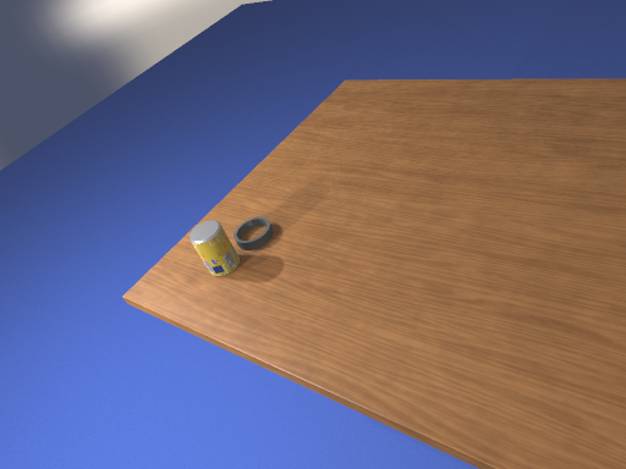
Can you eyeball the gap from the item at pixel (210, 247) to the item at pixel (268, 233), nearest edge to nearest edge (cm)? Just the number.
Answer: 2.0
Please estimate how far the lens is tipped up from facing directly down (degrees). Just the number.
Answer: 52
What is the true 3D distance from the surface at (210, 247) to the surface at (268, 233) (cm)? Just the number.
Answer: 15.1
